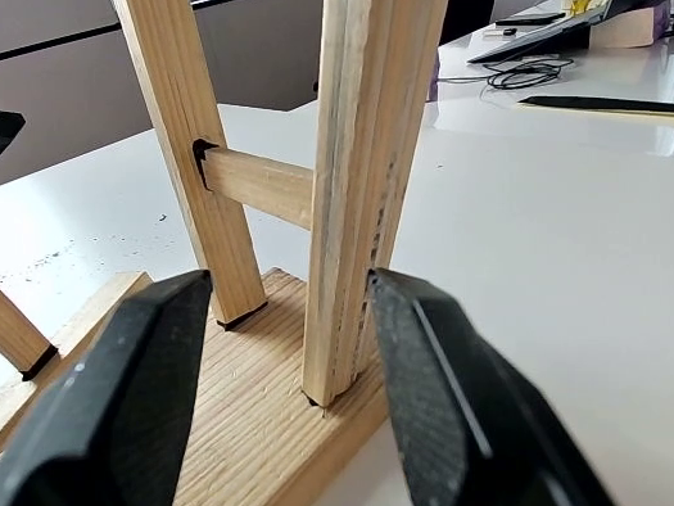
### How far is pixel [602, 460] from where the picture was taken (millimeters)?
182 mm.

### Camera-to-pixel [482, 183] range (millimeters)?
409 mm.

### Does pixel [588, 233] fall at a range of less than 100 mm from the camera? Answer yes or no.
No.

